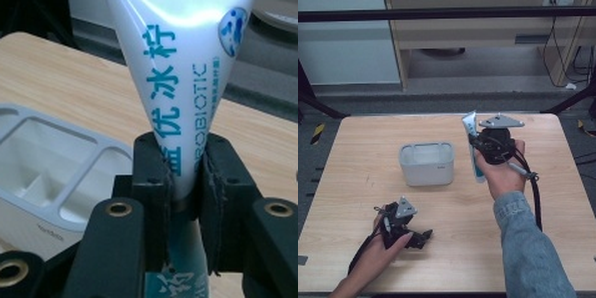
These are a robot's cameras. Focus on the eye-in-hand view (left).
The extra depth of pixel column 3, row 114 over pixel column 202, row 108 is 195 mm.
Of pixel column 21, row 231 and the white toothpaste tube at column 178, row 57, the one in front from the camera's view is the white toothpaste tube at column 178, row 57.
The distance between the camera and pixel column 5, row 160 comes out to 262 mm.
In this image, the depth of pixel column 103, row 85 is roughly 477 mm.
Judging by eye, pixel column 150, row 200 is 77 mm from the camera.
